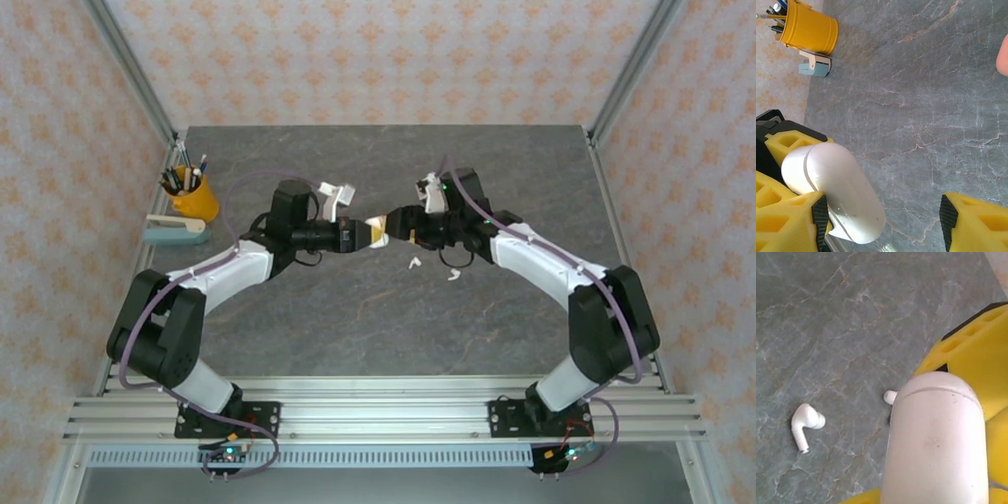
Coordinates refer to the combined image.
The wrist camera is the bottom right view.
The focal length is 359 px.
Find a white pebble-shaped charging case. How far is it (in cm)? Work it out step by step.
Location: (936, 467)
Edges: (881, 482), (988, 482)
Size in the image = 988 - 881 = 107 px
Real size ≈ 2.0 cm
Depth = focal length · real size / size in the image = 359 · 2.0 / 107 = 6.7 cm
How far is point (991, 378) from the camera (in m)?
0.152
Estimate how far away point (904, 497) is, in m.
0.061
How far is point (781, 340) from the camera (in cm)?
26.1
